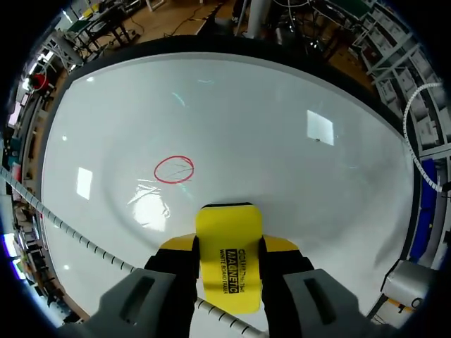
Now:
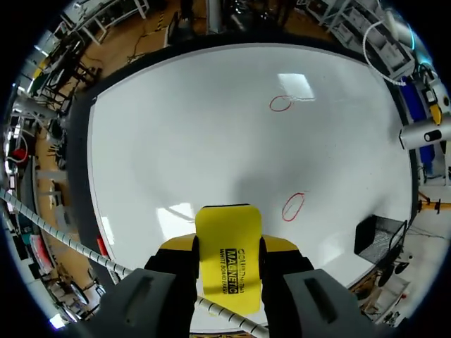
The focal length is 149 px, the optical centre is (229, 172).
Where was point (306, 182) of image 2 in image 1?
hidden
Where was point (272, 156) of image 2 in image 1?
[130, 236]
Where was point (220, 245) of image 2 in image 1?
moved
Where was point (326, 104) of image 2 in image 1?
[273, 197]
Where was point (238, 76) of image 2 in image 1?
[146, 107]
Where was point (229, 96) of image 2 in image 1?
[121, 136]
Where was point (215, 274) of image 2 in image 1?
moved
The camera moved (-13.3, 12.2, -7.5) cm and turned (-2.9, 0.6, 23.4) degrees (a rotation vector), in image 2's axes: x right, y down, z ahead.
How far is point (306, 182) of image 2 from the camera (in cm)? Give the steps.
Match in image 1: hidden, so can't triangulate
Estimated depth ≈ 19.9 cm
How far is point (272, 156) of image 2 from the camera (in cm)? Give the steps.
Match in image 1: (130, 236)
Lens distortion: too large to triangulate
Estimated depth ≈ 20.1 cm
